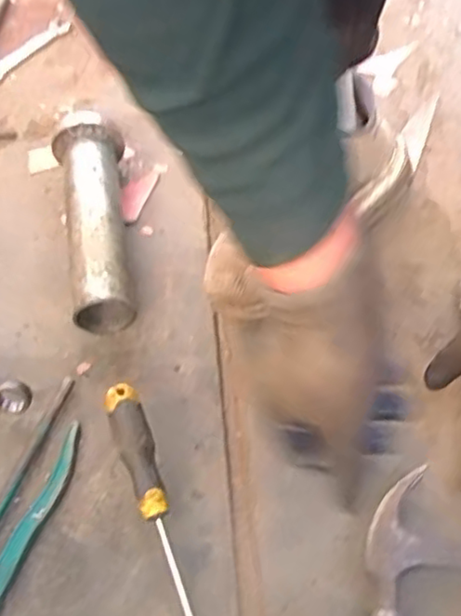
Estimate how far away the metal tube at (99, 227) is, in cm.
69.6
